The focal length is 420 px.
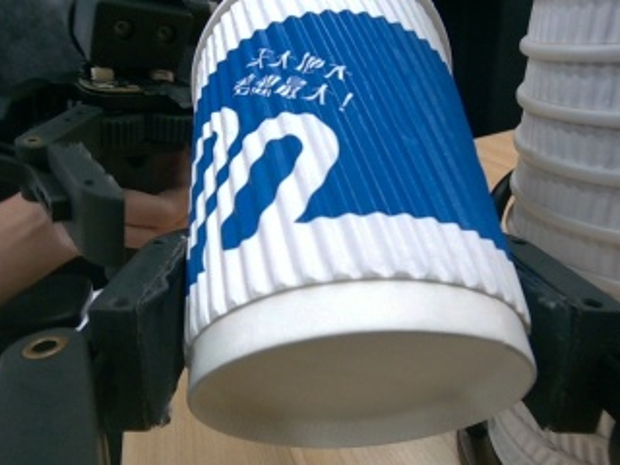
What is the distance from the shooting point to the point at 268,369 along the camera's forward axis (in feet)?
0.206

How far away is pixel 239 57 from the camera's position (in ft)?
0.278

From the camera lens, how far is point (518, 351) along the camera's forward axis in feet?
0.211

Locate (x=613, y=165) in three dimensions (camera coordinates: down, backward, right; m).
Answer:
(-0.016, -0.105, 0.074)

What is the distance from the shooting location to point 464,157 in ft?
0.249

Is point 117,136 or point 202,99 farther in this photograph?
point 117,136

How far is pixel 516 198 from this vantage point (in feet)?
0.464

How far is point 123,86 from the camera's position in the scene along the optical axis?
0.630ft

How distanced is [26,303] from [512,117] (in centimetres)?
150.5

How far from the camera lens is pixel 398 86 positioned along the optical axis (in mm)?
77

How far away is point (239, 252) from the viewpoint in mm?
66

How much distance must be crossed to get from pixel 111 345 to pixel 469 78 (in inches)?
59.52

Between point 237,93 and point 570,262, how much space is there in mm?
103

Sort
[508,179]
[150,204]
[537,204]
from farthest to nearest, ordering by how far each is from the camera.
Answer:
1. [150,204]
2. [508,179]
3. [537,204]

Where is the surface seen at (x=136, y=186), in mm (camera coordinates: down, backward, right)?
(-24, -214, -90)

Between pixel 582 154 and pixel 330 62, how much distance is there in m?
0.074

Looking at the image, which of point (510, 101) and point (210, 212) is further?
point (510, 101)

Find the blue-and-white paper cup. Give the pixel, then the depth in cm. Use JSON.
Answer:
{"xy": [343, 183], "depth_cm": 6.6}
